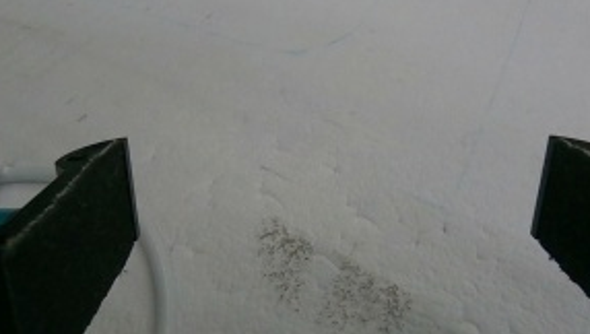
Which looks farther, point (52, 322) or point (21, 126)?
point (21, 126)

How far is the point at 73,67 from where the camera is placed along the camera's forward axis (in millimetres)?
204

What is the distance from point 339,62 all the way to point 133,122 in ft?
0.298

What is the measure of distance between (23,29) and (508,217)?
245mm

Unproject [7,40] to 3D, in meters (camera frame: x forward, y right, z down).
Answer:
(0.223, -0.149, -0.066)

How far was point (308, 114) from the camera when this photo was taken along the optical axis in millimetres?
175

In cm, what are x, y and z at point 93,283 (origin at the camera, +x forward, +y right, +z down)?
(7.6, -3.4, 2.0)

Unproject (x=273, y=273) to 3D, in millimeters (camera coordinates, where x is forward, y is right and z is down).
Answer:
(130, -6, 30)

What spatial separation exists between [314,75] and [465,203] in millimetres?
83

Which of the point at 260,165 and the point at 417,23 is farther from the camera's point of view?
the point at 417,23

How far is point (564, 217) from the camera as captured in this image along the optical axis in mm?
84

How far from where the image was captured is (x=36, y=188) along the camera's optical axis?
0.156m

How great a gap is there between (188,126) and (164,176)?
0.026m

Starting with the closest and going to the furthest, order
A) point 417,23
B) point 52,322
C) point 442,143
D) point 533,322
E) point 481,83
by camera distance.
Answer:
1. point 52,322
2. point 533,322
3. point 442,143
4. point 481,83
5. point 417,23

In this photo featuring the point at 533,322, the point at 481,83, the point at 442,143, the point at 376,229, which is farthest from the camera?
the point at 481,83

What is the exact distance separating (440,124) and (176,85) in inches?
4.32

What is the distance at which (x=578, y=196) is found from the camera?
8.1 centimetres

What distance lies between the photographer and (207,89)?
18.7 centimetres

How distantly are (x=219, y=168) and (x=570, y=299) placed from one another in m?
0.112

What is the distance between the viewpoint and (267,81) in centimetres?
19.0

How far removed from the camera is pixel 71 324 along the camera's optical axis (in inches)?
2.72

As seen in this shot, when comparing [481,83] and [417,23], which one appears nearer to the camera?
[481,83]

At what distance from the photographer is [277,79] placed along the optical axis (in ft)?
0.623
